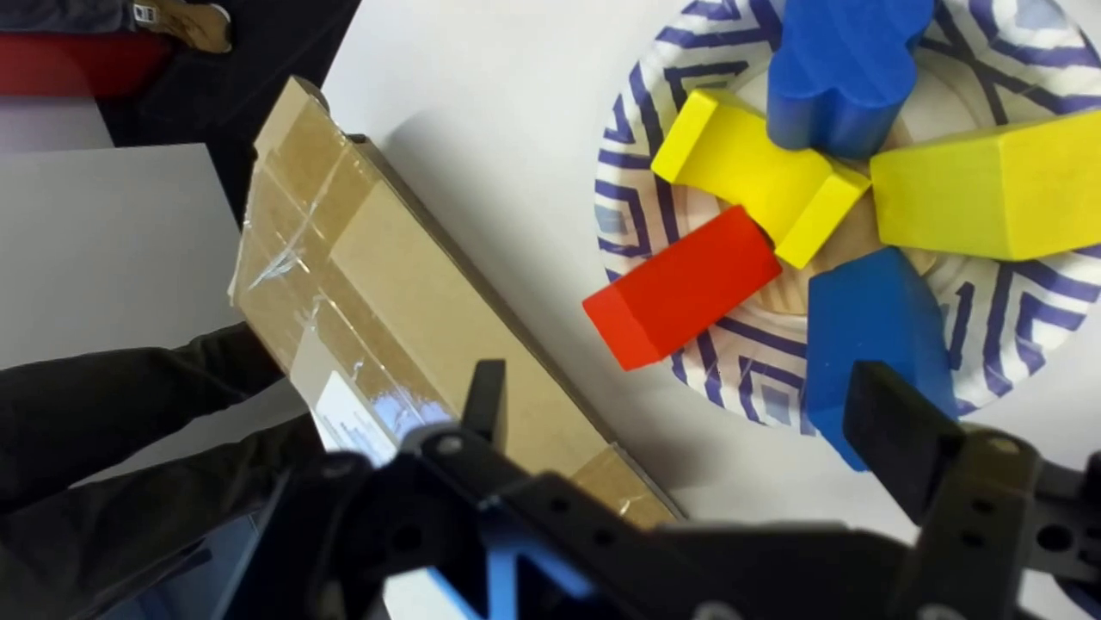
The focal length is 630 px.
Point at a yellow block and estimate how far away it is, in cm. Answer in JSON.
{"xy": [796, 190], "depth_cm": 19.3}
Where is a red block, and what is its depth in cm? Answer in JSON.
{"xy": [659, 306], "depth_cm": 20.0}
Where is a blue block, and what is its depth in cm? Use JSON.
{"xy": [843, 70], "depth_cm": 16.1}
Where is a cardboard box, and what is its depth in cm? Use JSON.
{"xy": [376, 313], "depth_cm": 26.9}
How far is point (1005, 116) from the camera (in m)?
0.174
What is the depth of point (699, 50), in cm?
19.7
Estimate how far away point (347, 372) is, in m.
0.305
